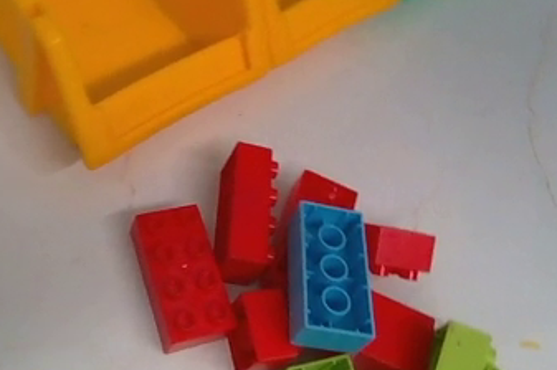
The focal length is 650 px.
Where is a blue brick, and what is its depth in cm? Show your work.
Pixel: (331, 301)
Edge pixels: (329, 206), (332, 350)
Size in the image = sqrt((332 - 329)**2 + (350 - 206)**2) = 144 px
Actual size ~ 6.7 cm
Distance = focal length * actual size / size in the image = 650 * 6.7 / 144 = 30.2 cm
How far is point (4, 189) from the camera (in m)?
0.318
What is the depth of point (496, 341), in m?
0.348
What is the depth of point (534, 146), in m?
0.429
